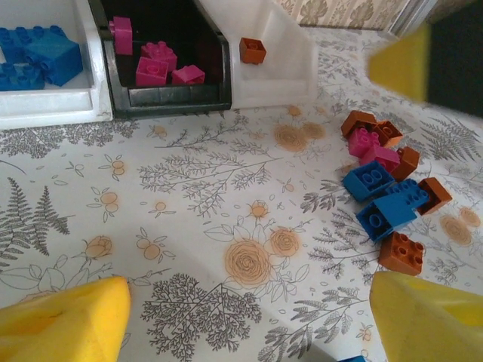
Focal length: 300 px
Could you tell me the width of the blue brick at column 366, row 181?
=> ~3.5 centimeters
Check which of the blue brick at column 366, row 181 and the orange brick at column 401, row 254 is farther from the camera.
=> The blue brick
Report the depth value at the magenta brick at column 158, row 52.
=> ~34.9 centimeters
